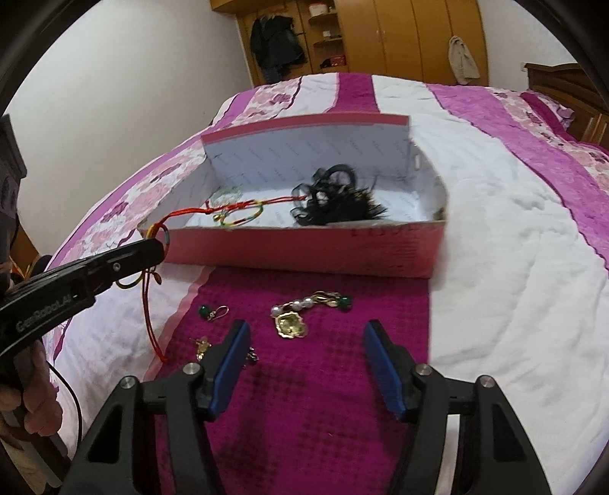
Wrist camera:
Please determine how far apart the bed at [495, 266] and the pendant at [290, 324] are. (in mm)
Approximately 163mm.
Please determine how far apart the box at [304, 251] and the spot at pixel [324, 87] are. (in mm)
Approximately 1140mm.
Please determine how far apart the spot at pixel [196, 169] and the earring at [212, 315] are. (in mm)
Approximately 209mm.
Please determine how far apart the spot at pixel [323, 76] and the spot at pixel [332, 66] are. (in mm)
Approximately 1594mm.
Please determine how far apart the spot at pixel [193, 303] and the spot at pixel [255, 331] are. (in mm)
Approximately 63mm.
Give the depth of the bed at [495, 266] relative to the camera. (in mm)
Approximately 139mm.
depth of the box at [304, 251]
(in mm)
Approximately 154mm.
